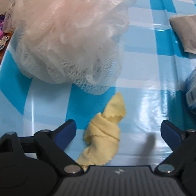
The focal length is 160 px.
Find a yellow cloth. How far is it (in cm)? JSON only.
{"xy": [104, 141], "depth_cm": 13.3}
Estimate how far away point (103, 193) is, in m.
0.04
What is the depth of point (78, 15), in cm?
13.0
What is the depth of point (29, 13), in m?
0.12
